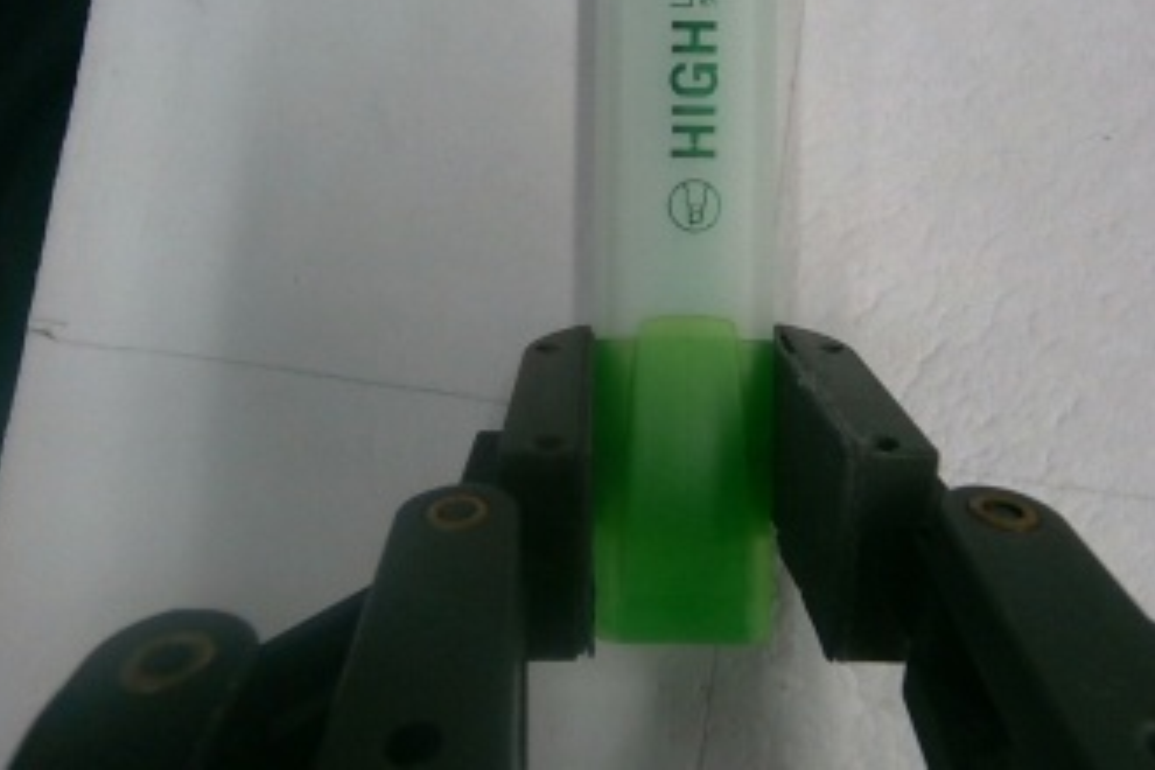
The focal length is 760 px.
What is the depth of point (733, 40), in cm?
8.8
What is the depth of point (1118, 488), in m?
0.110
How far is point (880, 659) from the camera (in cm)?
7.6
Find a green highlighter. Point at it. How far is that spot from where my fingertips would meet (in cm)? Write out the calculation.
Where the fingertips would meet: pixel (674, 393), depth: about 11.2 cm
Green highlighter: pixel (684, 148), depth: about 8.8 cm
Forward = object depth - fingertip depth = 8.8 - 11.2 = -2.4 cm
Right of the fingertips: about -0.1 cm
Down from the fingertips: about -3.0 cm
Straight-line distance = sqrt(forward^2 + right^2 + down^2) = sqrt((-2.4)^2 + (-0.1)^2 + (-3.0)^2) = 3.8 cm
